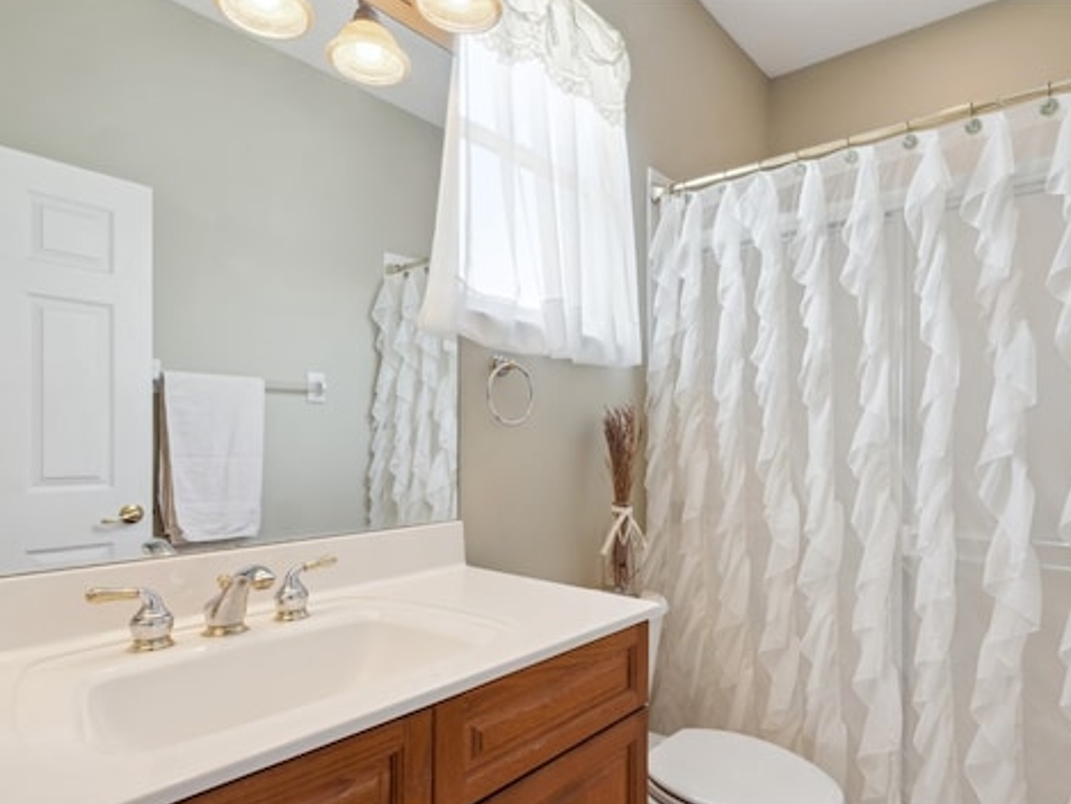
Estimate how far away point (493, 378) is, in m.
1.531
